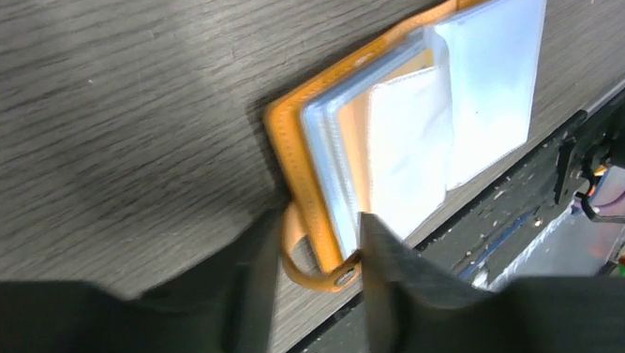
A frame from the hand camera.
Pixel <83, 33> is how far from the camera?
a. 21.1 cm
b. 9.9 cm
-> b. 9.9 cm
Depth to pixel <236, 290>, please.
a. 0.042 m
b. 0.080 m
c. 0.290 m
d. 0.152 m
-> b. 0.080 m
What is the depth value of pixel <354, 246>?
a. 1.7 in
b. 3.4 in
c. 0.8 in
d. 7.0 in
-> d. 7.0 in
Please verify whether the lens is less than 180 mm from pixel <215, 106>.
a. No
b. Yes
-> b. Yes
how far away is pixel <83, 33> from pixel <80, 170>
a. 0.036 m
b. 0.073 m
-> a. 0.036 m
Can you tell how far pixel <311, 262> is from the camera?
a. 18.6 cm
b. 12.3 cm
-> a. 18.6 cm
